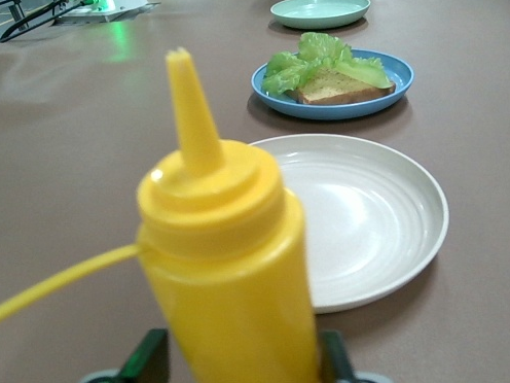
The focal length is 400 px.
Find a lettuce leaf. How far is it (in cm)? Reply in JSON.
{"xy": [288, 71], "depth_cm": 49.7}
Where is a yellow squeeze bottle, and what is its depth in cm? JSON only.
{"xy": [222, 258], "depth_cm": 9.8}
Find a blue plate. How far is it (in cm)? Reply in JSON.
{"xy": [400, 73], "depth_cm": 49.5}
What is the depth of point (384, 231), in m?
0.296
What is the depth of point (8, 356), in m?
0.242
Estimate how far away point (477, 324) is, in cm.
23.3
